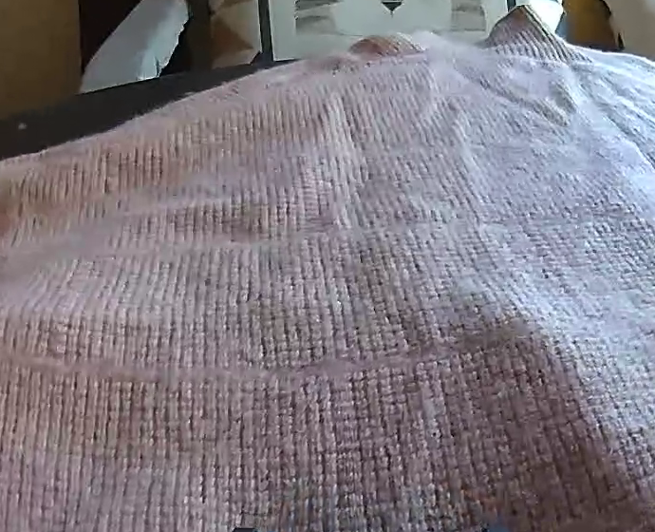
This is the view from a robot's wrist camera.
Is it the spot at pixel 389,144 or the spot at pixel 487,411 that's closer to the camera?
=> The spot at pixel 487,411 is nearer the lens.
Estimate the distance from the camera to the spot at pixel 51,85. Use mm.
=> Estimated at 1069 mm.
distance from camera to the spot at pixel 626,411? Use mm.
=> It's about 131 mm away.
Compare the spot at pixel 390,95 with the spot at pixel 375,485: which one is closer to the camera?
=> That would be the spot at pixel 375,485.
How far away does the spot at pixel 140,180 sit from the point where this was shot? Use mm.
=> Around 248 mm.
